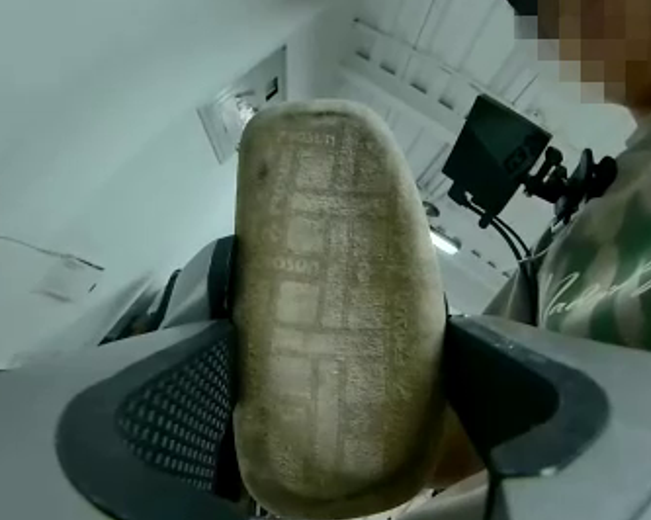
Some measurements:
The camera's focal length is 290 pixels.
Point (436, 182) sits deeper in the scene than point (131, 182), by 1.5 m.
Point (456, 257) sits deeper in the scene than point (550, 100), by 2.1 m.
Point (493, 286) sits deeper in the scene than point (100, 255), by 2.3 m.
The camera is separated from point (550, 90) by 1.2 m.
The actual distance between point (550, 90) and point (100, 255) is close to 2.5 m.
